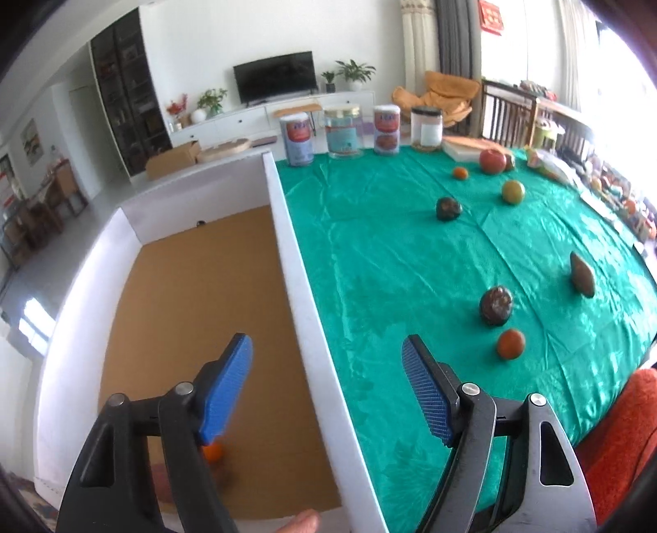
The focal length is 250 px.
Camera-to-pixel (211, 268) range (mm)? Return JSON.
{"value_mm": 330}

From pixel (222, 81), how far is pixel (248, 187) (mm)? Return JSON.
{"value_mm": 2743}

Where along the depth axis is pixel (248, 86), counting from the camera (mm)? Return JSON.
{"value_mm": 2136}

